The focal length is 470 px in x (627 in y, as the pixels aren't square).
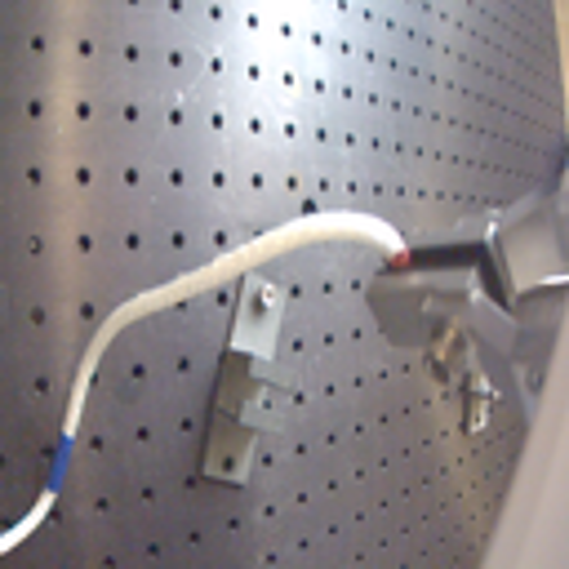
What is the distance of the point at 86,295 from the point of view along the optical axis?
21.2 centimetres

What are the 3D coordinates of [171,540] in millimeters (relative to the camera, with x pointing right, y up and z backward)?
(-64, -103, -236)

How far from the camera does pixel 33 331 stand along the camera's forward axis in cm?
19.8

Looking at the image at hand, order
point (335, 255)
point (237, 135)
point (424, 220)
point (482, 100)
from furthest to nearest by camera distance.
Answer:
point (482, 100)
point (424, 220)
point (335, 255)
point (237, 135)

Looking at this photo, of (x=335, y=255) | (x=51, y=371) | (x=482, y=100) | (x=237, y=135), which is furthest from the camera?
(x=482, y=100)

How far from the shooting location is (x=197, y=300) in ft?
0.810

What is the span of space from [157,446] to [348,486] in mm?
139

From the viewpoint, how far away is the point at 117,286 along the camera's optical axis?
0.727 ft

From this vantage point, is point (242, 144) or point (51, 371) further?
point (242, 144)

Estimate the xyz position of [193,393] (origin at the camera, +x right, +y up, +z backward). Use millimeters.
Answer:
(-51, -42, -245)

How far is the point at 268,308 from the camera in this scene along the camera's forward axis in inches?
10.52

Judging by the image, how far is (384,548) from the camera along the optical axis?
331mm

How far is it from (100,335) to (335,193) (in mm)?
172

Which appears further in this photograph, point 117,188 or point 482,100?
point 482,100

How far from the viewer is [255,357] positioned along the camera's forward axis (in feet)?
0.781

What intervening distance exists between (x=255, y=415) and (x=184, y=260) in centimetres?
7.1

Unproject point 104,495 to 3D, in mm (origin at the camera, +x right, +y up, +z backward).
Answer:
(-93, -79, -216)

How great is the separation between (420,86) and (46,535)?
0.346 m

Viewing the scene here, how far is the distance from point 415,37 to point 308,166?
0.145 metres

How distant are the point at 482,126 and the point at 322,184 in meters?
0.199

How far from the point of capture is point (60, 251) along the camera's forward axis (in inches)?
8.07

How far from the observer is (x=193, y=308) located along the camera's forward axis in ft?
0.805

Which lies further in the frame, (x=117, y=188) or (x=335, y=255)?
(x=335, y=255)
